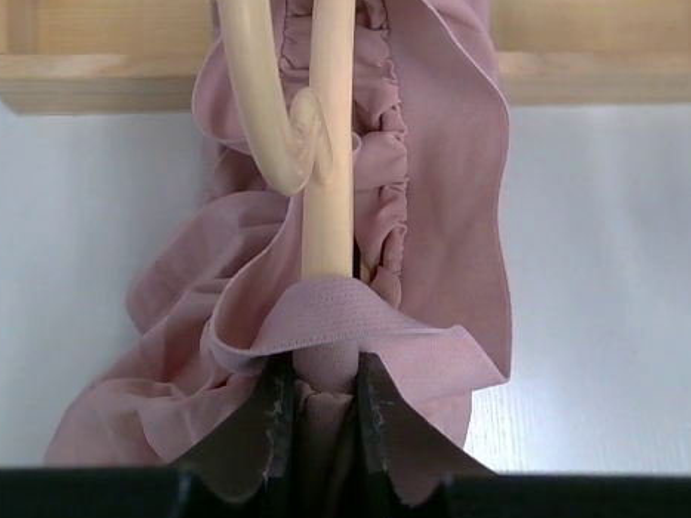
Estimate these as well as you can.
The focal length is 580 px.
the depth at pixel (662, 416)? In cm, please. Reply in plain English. Seen from the camera, pixel (662, 416) lies at a depth of 43.0 cm.
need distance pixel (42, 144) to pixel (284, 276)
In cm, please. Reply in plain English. The Euclidean distance from pixel (42, 144) to pixel (284, 276) measures 31.9 cm.
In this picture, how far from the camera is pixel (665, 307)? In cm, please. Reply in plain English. From where the picture was taken, pixel (665, 307) is about 44.5 cm away.
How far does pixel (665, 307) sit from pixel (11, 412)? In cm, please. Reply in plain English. The straight-line distance between pixel (11, 412) and pixel (665, 307) is 47.8 cm.
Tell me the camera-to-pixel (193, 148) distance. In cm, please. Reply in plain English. In camera coordinates, pixel (193, 148) has a depth of 41.0 cm.
